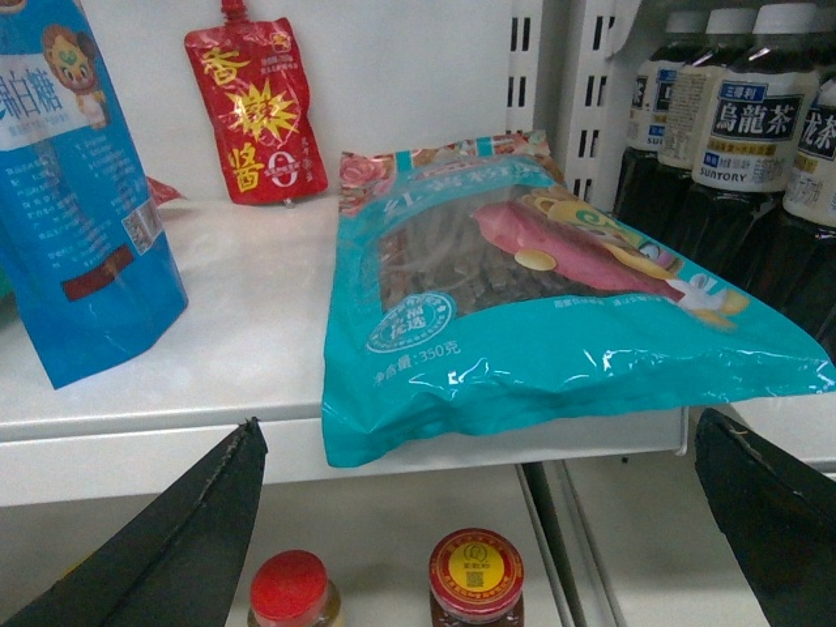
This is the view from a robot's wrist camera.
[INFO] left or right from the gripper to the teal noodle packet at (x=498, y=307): right
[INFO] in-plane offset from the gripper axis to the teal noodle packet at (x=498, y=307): right: 22 millimetres, down: 38 millimetres
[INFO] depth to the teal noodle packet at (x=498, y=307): 230 millimetres
